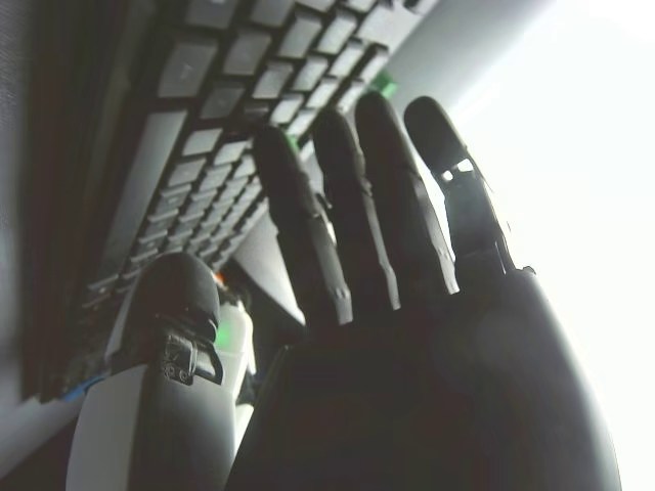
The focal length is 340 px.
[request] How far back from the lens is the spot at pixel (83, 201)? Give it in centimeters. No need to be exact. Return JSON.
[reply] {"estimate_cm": 12}
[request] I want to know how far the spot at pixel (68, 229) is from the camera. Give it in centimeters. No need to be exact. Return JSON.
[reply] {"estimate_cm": 13}
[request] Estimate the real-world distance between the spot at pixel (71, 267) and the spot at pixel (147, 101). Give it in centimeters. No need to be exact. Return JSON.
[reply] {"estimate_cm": 10}
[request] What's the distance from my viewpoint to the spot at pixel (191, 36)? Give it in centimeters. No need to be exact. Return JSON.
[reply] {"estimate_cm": 9}
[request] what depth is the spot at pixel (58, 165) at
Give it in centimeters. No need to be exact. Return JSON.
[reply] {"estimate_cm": 11}
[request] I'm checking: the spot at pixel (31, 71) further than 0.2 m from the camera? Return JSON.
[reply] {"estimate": false}
